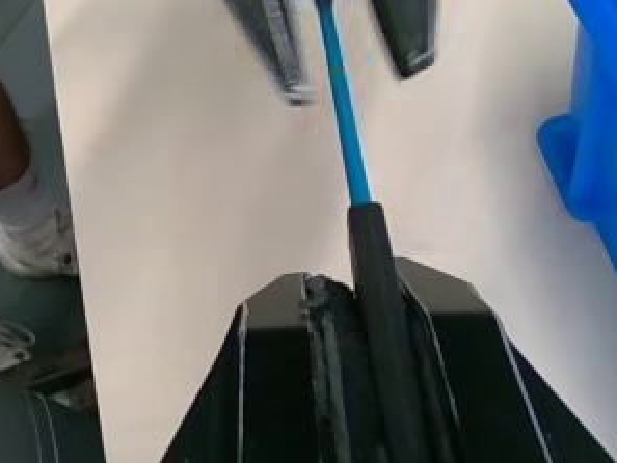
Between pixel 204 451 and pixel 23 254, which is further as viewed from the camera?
pixel 23 254

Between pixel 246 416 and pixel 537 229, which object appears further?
pixel 537 229

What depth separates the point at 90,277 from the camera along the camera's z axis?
29.2 centimetres

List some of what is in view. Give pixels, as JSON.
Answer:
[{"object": "net", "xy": [339, 86]}]

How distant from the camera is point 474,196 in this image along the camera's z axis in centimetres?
28.5

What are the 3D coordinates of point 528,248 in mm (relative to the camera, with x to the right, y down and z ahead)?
(73, 5, 270)

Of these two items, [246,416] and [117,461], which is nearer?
[246,416]

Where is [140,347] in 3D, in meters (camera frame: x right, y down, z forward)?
(-0.057, 0.039, 0.274)

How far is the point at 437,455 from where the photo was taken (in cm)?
6.5

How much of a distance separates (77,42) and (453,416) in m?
0.34

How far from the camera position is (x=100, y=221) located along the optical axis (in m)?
0.31

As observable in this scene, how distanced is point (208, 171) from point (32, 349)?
0.81m

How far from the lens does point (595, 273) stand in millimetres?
259

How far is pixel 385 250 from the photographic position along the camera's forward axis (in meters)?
0.09

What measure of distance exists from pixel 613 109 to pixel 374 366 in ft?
0.56

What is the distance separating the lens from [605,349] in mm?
245

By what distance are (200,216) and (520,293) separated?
0.12m

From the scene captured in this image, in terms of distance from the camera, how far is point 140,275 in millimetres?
291
